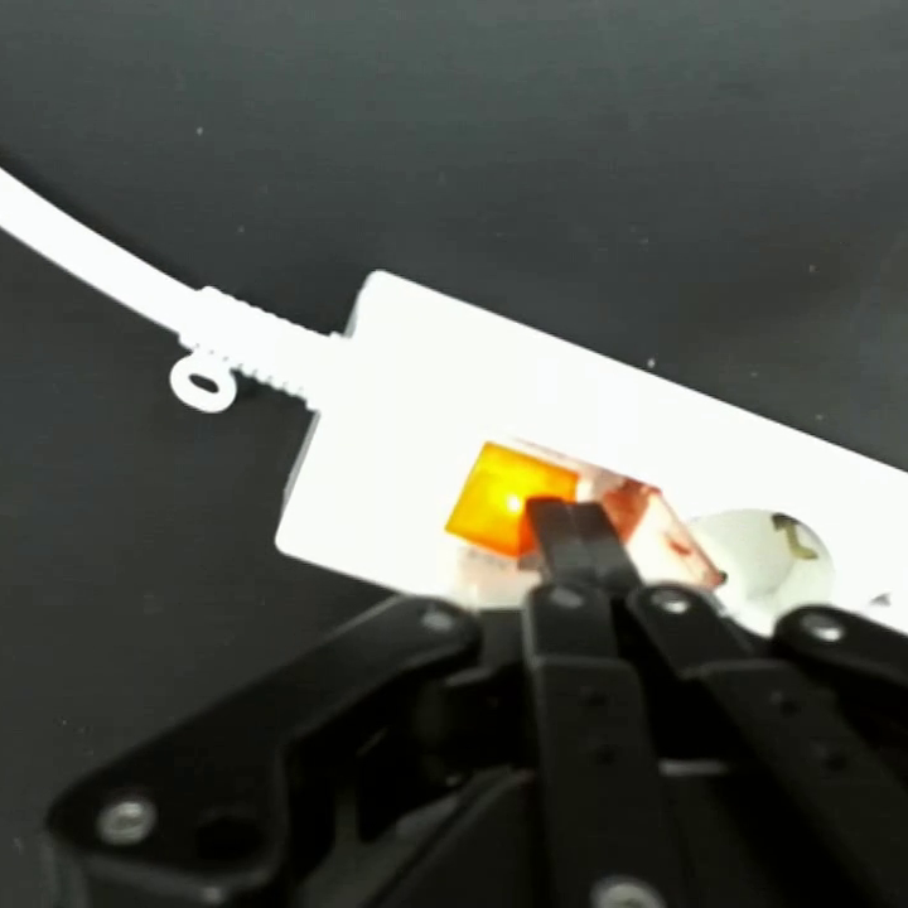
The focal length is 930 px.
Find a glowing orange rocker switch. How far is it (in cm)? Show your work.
Location: (497, 497)
Endpoints: (491, 552), (534, 458)
Span in pixels = sqrt((534 - 491)^2 + (552 - 458)^2) = 103 px
Physical span ≈ 1.9 cm
Distance = focal length * physical span / span in pixels = 930 * 1.9 / 103 = 17.2 cm
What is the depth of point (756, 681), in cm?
10.2
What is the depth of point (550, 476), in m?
0.17
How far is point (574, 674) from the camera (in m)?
0.10
